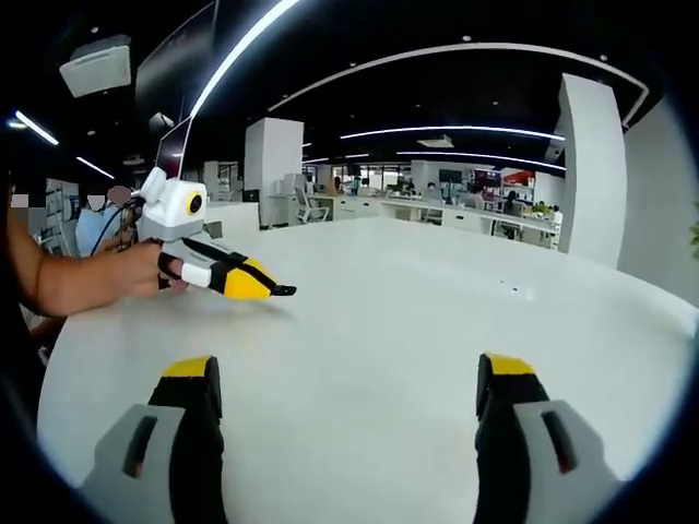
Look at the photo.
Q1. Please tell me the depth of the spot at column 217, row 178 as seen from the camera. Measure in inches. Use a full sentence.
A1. The z-distance from the camera to the spot at column 217, row 178 is 197.4 in.

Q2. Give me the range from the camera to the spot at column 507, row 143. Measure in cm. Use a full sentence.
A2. The spot at column 507, row 143 sits 387.7 cm from the camera.

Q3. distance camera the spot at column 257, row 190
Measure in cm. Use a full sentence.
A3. Looking through the camera, the spot at column 257, row 190 is about 435.1 cm away.

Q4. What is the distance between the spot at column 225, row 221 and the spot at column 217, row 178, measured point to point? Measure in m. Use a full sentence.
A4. distance from the spot at column 225, row 221 to the spot at column 217, row 178 is roughly 4.320 m

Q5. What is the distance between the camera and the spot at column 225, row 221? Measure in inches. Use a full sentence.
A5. The spot at column 225, row 221 sits 71.5 in from the camera.

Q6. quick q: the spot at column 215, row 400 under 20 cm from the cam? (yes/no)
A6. yes

